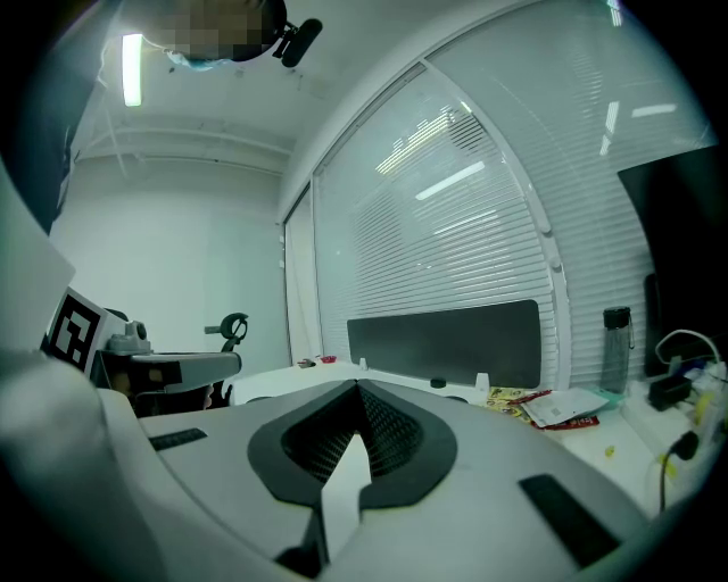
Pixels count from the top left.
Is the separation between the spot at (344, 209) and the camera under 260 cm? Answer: Yep
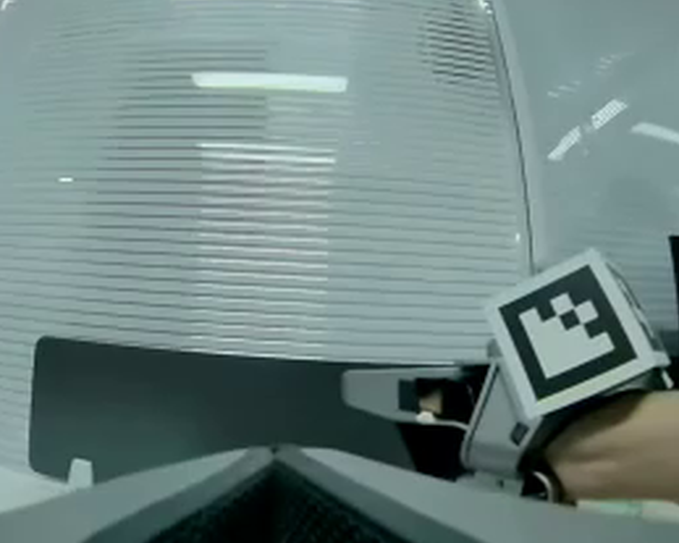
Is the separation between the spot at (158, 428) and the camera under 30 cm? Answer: Nope
